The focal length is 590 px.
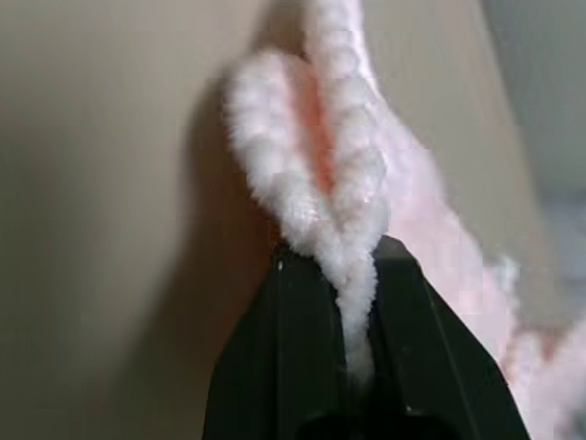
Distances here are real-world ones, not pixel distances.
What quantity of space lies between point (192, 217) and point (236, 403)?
4.2cm

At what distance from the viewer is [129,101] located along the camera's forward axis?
90mm

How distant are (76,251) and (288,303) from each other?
3.1cm

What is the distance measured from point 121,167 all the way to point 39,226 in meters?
0.02

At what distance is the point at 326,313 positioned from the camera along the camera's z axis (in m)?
0.07

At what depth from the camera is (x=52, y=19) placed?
8.1 centimetres

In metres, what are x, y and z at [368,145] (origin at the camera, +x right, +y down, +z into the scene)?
(0.012, -0.012, 0.091)

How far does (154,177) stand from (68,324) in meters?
0.03

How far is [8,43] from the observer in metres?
0.07

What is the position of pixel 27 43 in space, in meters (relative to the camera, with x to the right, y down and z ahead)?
(-0.036, -0.024, 0.077)

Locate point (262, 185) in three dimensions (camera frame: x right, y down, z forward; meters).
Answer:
(-0.005, -0.005, 0.089)

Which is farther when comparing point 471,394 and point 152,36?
point 152,36

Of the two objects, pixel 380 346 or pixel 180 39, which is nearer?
pixel 380 346

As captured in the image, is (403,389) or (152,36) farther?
(152,36)

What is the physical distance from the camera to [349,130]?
0.306 ft

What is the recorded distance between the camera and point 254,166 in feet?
0.30

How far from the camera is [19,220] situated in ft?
0.24

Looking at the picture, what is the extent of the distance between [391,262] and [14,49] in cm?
5.8

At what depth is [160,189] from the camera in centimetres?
9.3

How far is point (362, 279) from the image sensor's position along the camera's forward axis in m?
0.07
